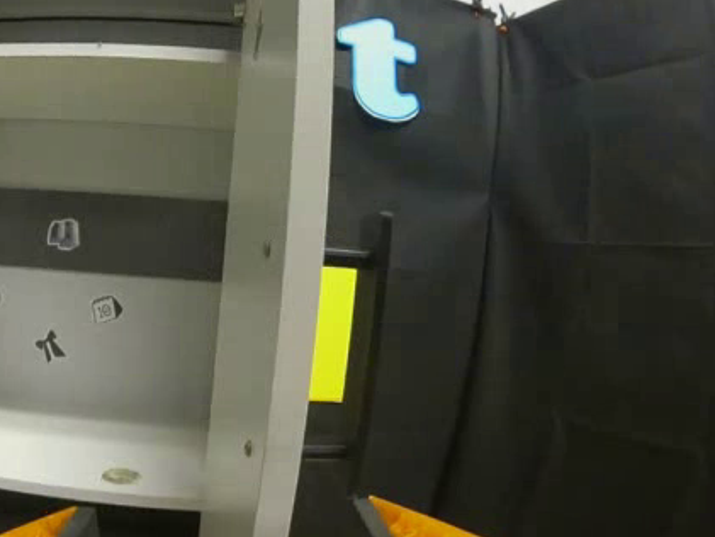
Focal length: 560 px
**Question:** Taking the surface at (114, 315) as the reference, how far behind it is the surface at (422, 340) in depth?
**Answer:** 0.469 meters.

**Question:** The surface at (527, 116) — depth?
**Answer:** 1.150 meters.

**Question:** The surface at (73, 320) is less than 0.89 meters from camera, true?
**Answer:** Yes.

